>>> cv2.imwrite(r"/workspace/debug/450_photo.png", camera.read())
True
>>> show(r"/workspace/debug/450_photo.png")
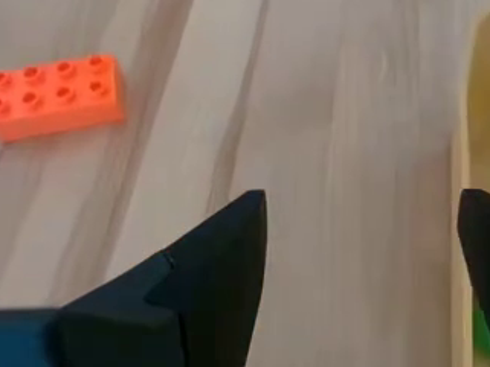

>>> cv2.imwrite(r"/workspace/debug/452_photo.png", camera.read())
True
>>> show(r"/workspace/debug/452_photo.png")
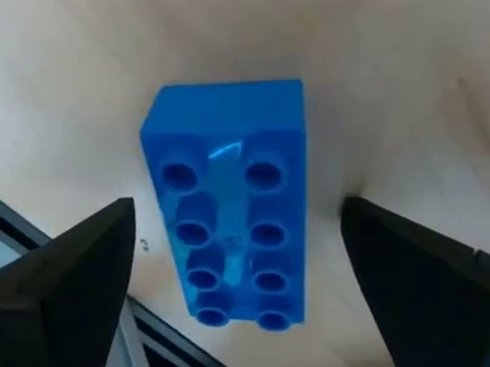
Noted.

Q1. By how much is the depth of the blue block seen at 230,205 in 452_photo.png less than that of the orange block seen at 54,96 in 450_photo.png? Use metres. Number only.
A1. 0.154

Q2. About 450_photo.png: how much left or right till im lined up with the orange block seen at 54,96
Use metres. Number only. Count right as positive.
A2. -0.136

